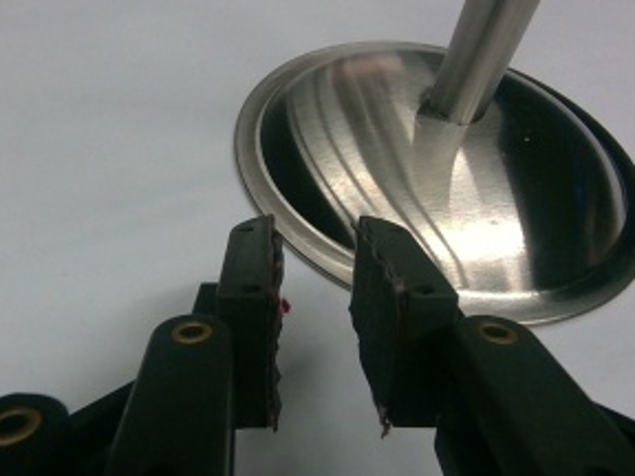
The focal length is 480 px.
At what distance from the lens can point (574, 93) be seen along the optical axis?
21.6 centimetres

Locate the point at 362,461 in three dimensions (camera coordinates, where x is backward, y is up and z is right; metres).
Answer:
(-0.105, -0.049, 0.010)

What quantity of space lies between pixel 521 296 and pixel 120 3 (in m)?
0.213

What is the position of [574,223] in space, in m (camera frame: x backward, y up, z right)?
(-0.159, 0.004, 0.080)

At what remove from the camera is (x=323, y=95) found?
0.182m

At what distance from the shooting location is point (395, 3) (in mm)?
252

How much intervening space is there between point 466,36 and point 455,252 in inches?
2.47

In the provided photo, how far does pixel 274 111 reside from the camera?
0.174 meters

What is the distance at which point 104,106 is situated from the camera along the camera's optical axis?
170 millimetres

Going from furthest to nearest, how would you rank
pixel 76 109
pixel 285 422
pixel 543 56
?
pixel 543 56
pixel 76 109
pixel 285 422

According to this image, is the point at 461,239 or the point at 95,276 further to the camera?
the point at 461,239

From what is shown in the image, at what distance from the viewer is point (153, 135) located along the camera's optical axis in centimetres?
16.3

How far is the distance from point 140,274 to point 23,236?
37 mm

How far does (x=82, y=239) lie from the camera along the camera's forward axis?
131 mm

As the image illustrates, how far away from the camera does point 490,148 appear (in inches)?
6.85

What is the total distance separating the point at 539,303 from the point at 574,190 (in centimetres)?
5.2

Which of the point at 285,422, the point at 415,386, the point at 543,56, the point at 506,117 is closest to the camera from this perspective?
the point at 415,386

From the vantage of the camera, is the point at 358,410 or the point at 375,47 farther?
the point at 375,47

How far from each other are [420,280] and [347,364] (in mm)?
48

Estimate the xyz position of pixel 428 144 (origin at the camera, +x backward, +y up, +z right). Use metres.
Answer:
(-0.171, 0.033, 0.038)

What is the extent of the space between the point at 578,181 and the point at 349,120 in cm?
8.1

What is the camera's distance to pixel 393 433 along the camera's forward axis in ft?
0.363

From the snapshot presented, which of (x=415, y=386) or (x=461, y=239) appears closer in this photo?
(x=415, y=386)
